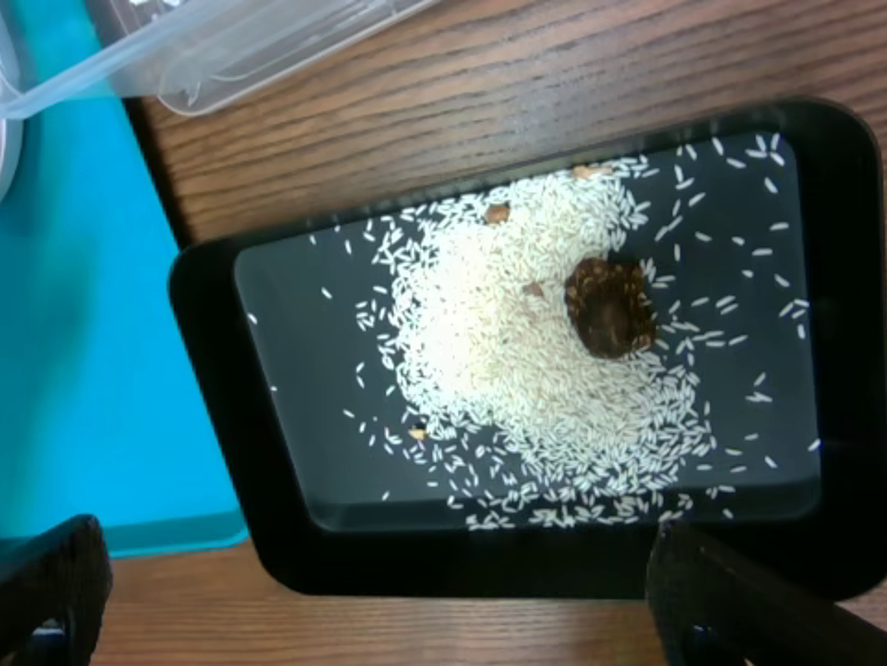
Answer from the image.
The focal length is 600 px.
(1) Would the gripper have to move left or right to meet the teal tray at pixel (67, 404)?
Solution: From what I can see, left.
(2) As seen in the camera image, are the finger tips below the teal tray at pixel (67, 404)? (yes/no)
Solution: Yes.
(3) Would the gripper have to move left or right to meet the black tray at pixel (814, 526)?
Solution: From what I can see, right.
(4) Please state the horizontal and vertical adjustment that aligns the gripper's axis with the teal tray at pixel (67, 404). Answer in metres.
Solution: The sideways and vertical offset from the gripper's axis to the teal tray at pixel (67, 404) is 0.196 m to the left and 0.127 m down.
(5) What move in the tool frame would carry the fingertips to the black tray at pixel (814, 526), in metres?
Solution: The gripper should go 0.184 m to the right, 0.108 m down and 0.123 m forward.
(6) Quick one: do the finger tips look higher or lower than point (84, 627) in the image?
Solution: In the image, the finger tips appear higher than point (84, 627).
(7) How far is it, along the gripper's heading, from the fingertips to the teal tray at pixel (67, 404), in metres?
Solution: 0.250 m ahead.
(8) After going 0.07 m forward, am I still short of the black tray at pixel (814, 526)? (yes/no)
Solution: yes
